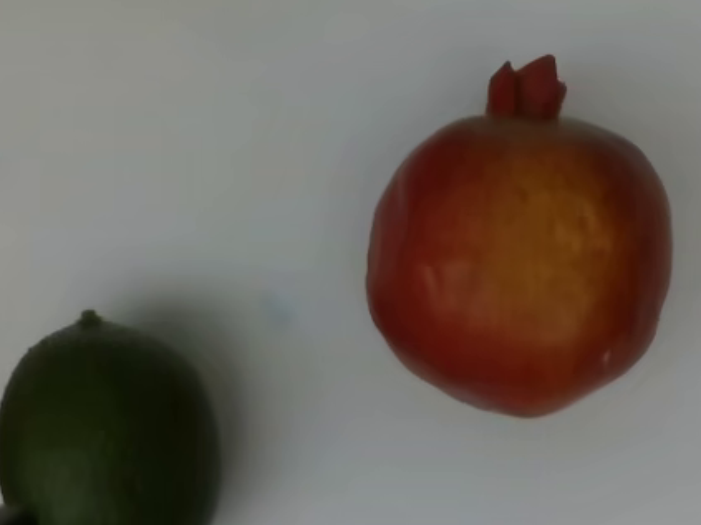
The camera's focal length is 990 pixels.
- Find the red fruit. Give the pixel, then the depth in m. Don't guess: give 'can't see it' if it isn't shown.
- 519,269, 0.23 m
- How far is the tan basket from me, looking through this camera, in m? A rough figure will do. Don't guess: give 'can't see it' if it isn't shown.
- can't see it
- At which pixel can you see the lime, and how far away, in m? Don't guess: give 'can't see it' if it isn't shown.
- 108,459, 0.26 m
